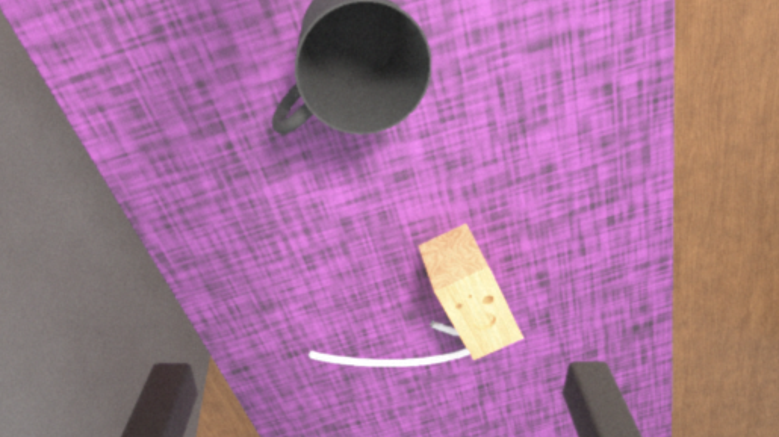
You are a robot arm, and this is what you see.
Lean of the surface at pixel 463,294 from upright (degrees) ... 89 deg
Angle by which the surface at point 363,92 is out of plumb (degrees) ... 3 deg
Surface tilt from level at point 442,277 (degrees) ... 90 deg
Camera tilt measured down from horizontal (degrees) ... 57 deg
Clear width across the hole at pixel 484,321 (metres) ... 0.022 m
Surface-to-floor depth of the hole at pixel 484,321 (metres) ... 0.006 m
